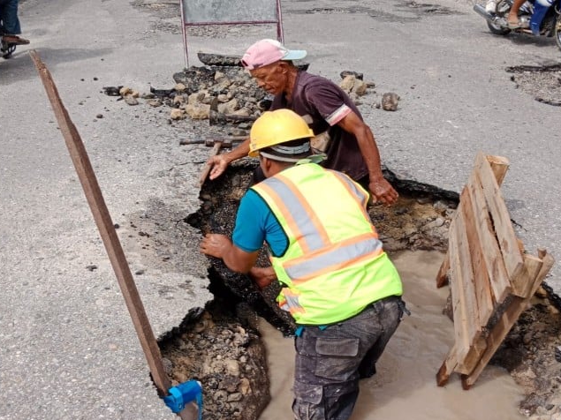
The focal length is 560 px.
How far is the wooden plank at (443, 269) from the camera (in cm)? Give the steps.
Endpoints: (445, 254), (444, 286)
Real size ≈ 23.3 cm
Size in pixels = √((445 − 444)² + (286 − 254)²) = 32 px
Distance from the camera = focal length × real size ÷ size in pixels = 560 × 23.3 ÷ 32 = 407.8 cm
